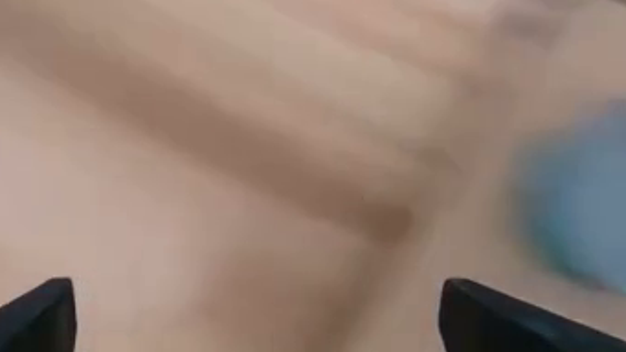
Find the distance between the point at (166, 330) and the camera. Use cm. 27.1cm, roughly.
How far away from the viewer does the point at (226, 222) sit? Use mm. 281mm.
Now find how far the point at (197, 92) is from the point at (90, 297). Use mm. Approximately 113mm.
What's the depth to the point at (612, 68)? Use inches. It's 10.2in away.
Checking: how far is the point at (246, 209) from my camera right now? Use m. It's 0.282m away.
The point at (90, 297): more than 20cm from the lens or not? yes
